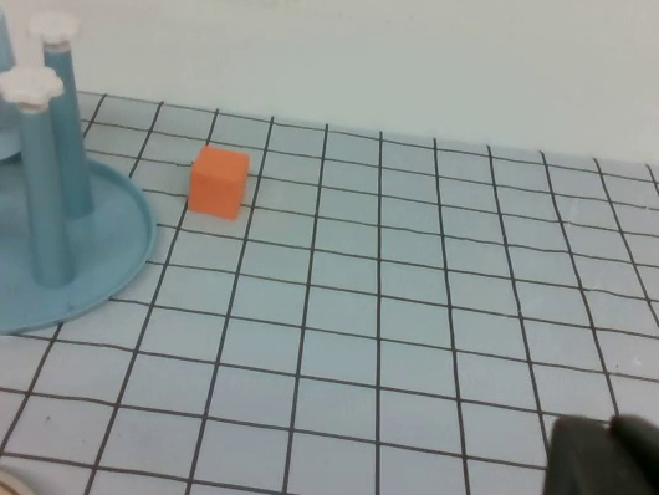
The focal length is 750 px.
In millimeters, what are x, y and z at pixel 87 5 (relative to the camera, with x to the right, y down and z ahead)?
(-180, -180, 559)

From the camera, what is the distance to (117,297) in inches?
17.24

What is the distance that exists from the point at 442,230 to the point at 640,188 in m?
0.192

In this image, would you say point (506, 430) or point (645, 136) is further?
point (645, 136)

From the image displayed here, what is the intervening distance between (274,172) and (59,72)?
181 millimetres

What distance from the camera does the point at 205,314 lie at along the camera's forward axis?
440 mm

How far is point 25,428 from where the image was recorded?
0.362 meters

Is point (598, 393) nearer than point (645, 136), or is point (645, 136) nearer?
point (598, 393)

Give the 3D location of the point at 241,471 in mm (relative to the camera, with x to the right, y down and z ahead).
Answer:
(-43, 110, 364)

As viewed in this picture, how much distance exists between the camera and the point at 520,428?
1.360ft

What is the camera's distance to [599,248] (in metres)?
0.551

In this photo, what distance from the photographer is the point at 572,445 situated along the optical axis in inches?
4.07

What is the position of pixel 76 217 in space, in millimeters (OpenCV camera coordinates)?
(-163, -20, 480)

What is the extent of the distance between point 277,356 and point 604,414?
0.613 feet

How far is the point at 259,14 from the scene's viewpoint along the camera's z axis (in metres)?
0.564

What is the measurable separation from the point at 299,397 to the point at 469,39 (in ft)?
1.045

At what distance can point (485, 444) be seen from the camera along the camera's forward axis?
402 mm

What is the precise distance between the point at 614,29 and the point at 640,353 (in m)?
0.249

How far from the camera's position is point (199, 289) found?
0.455m

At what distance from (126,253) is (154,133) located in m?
0.141
